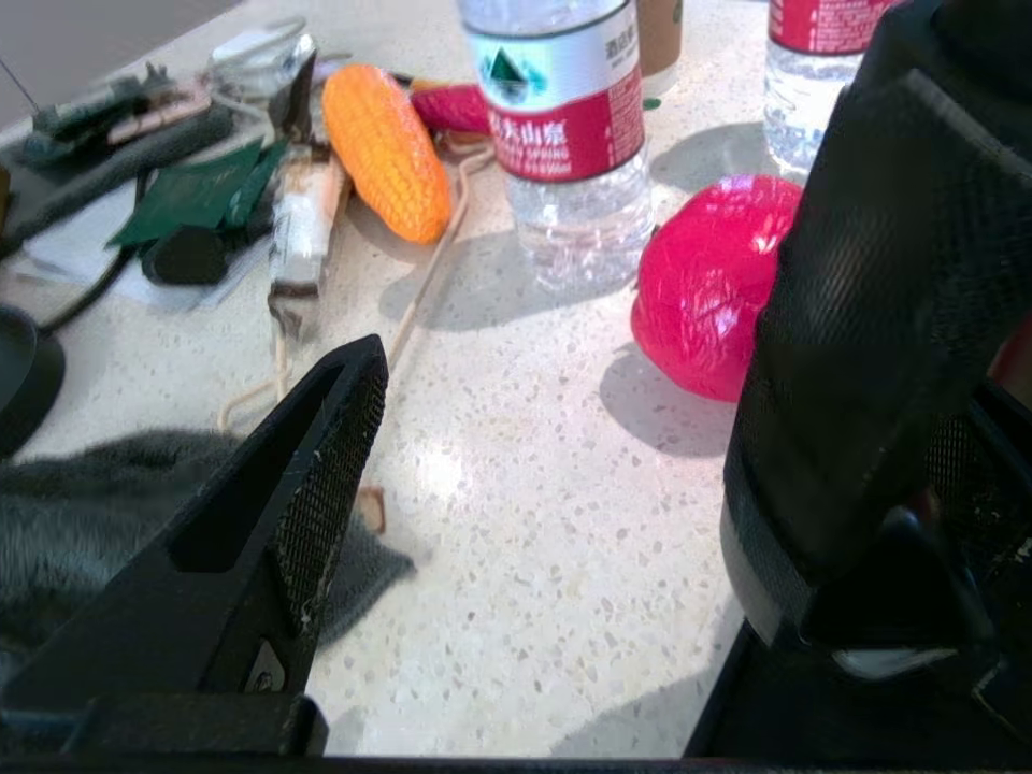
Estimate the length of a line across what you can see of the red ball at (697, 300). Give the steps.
Actual span ~ 7.5 cm
Edges: (673, 381), (737, 175)
Apparent span = sqrt((737 - 673)**2 + (381 - 175)**2) = 216 px
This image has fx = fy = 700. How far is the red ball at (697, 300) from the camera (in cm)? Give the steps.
Distance from the camera = focal length * actual span / apparent span = 700 * 7.5 / 216 = 24.3 cm
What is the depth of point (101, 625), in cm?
7.0
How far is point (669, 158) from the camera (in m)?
0.38
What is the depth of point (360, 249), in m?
0.37
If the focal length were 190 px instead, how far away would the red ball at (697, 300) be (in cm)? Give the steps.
Distance from the camera = focal length * actual span / apparent span = 190 * 7.5 / 216 = 6.6 cm
